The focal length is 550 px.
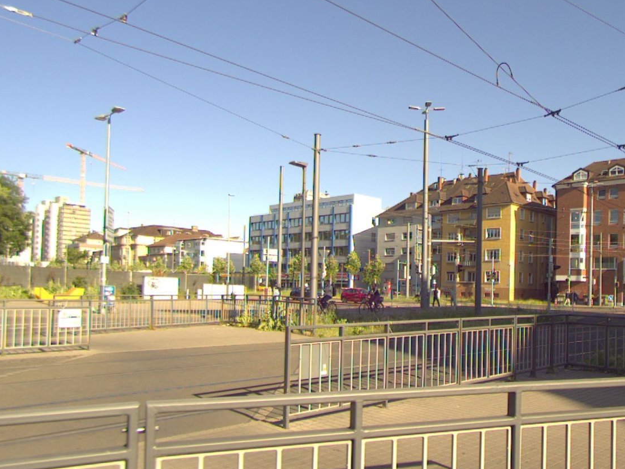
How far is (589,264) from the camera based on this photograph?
244 feet

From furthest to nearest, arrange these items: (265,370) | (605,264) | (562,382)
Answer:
(605,264) > (265,370) > (562,382)

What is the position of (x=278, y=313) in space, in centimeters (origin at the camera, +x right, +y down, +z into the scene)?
(-95, 220, 1617)

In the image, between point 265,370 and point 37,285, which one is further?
point 37,285

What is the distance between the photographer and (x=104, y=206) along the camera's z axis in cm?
2660

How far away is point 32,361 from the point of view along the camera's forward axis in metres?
9.70

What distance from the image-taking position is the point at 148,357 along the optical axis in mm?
10459

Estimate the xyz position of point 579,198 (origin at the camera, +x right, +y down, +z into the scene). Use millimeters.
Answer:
(38049, -5027, 75579)

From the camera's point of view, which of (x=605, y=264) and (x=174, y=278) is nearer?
(x=174, y=278)

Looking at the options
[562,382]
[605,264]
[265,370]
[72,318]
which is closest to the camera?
[562,382]

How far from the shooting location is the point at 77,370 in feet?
29.1

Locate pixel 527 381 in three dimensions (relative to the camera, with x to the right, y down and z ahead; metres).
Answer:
(3.16, 2.06, 7.71)

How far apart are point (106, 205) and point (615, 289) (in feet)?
224

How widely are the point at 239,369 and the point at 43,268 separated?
136ft

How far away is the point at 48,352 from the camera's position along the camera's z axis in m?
10.7

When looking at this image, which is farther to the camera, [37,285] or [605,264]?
[605,264]

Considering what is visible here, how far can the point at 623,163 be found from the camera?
74739 millimetres

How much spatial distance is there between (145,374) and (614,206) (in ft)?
256

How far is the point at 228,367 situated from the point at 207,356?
1274 millimetres

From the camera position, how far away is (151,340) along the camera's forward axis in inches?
494

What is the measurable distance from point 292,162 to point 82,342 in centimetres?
713

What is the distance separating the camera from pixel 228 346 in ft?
39.0

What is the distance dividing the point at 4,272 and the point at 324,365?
4447 cm
